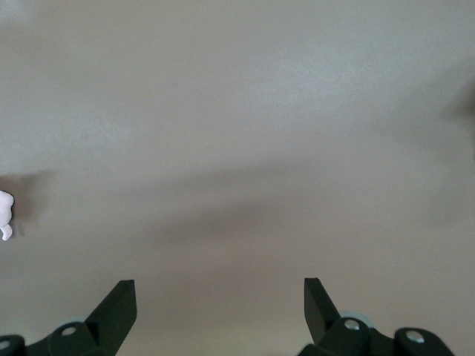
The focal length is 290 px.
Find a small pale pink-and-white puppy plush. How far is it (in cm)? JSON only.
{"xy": [7, 199], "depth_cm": 63.9}
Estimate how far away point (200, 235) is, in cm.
61.6
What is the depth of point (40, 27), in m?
0.572
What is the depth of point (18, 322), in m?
0.725
